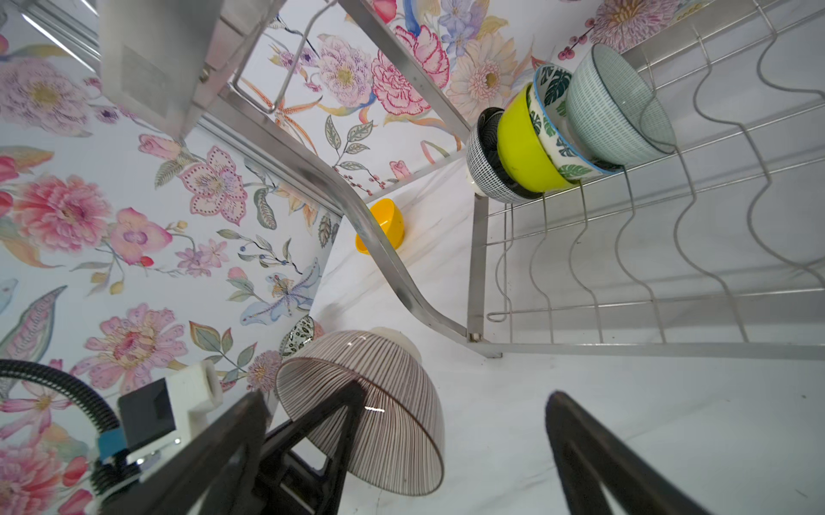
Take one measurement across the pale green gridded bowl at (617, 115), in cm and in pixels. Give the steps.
Physical size ≈ 9.5 cm
Edge pixels: (576, 70), (655, 158)
Size in pixels = √((655 − 576)² + (158 − 70)²) = 118 px
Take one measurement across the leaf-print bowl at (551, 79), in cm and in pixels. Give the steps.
Physical size ≈ 11.0 cm
Edge pixels: (536, 70), (592, 177)
Size in pixels = √((592 − 536)² + (177 − 70)²) = 121 px
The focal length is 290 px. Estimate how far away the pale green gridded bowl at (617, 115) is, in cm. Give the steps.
Depth = focal length × physical size / size in pixels = 290 × 9.5 / 118 = 23.3 cm
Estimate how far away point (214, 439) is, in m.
0.07
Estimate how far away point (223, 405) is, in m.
0.63
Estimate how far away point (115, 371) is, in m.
0.53
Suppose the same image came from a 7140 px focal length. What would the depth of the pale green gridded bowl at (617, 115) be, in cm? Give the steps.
Depth = focal length × physical size / size in pixels = 7140 × 9.5 / 118 = 574.8 cm
